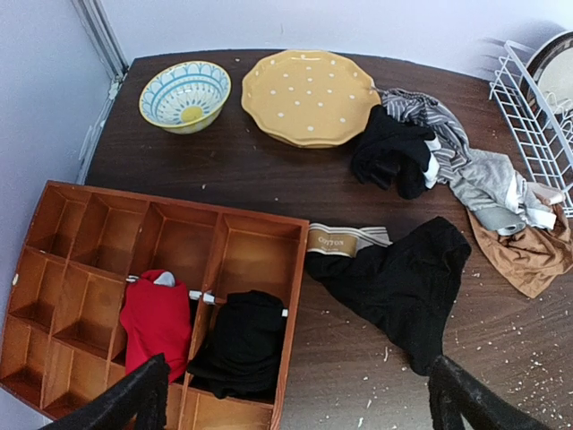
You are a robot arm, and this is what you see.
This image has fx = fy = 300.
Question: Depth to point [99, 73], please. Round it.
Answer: Somewhere near 41 centimetres.

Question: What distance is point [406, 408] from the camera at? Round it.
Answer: It's roughly 27 centimetres from the lens.

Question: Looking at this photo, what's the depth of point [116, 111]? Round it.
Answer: It's roughly 40 centimetres from the lens.

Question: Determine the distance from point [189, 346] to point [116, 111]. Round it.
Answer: Straight line: 38 centimetres.

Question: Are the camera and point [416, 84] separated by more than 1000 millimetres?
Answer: No.

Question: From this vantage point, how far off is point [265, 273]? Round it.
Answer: The depth is 32 centimetres.

